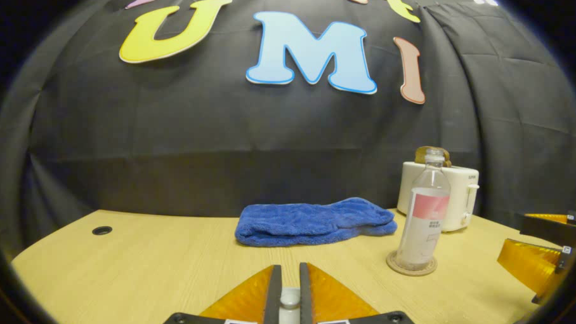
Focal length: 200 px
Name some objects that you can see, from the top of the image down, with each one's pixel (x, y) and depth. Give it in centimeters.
blue letter cutout: [281, 31], 44.0 cm
clear plastic bottle: [430, 190], 22.9 cm
blue towel: [302, 223], 40.0 cm

